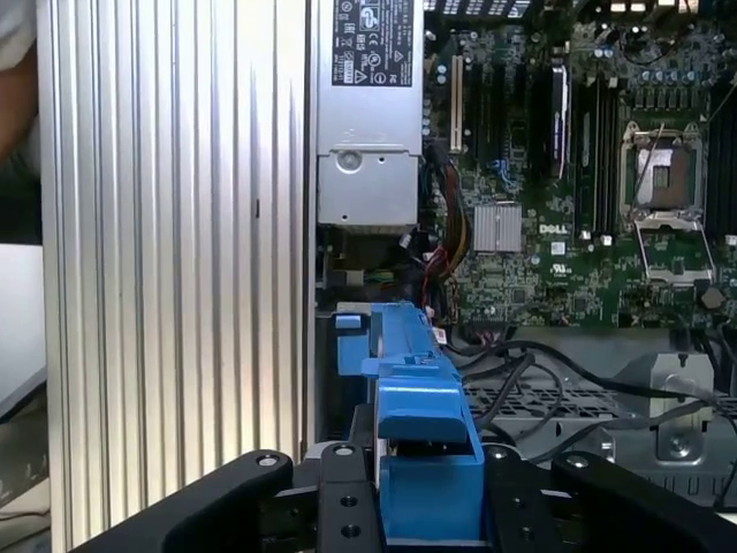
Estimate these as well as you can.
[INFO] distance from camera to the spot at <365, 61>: 11.1 inches
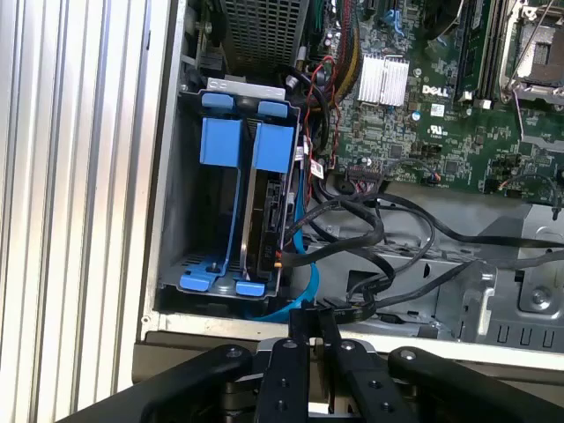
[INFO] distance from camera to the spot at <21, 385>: 13.6 inches
